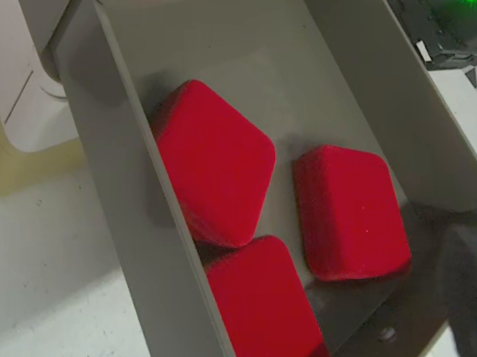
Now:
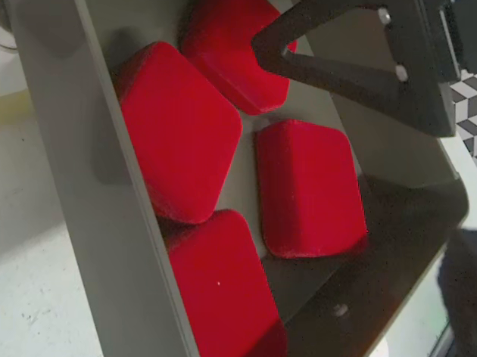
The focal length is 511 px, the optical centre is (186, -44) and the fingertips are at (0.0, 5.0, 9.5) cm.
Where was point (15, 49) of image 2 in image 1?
[65, 98]
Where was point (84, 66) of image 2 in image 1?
[126, 109]
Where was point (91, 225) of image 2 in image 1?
[138, 254]
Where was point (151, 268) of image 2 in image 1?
[192, 287]
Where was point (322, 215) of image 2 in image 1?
[363, 238]
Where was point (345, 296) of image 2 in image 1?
[393, 320]
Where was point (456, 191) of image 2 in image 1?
out of view
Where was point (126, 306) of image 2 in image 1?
[171, 323]
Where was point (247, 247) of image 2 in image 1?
[290, 271]
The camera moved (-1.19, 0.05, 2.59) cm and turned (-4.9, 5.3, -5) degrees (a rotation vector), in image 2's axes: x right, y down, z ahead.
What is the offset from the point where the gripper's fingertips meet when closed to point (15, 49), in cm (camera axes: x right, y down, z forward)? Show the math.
In image 1: (65, 98)
Lens distortion: small
Corrected for the turn = (65, 98) rotated by (4.9, -5.3, 5) degrees = (6, 42)
Parallax in x = 6 - 15 = -9 px, too small to triangulate
Depth ≈ 22.1 cm
Right of the camera ≈ -7.5 cm
Down from the camera ≈ 3.8 cm
Offset = (right, down, depth) - fingertips = (-7.5, 3.8, 22.1) - (0.0, 5.0, 9.5) = (-7.5, -1.2, 12.6) cm
Between the fingers? no
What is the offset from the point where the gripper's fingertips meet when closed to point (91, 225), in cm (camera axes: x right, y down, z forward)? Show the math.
In image 1: (138, 254)
Lens distortion: small, but non-square pixels can throw off triangulation
Depth ≈ 17.4 cm
Right of the camera ≈ -3.3 cm
Down from the camera ≈ 8.6 cm
Offset = (right, down, depth) - fingertips = (-3.3, 8.6, 17.4) - (0.0, 5.0, 9.5) = (-3.3, 3.6, 7.9) cm
Between the fingers? no
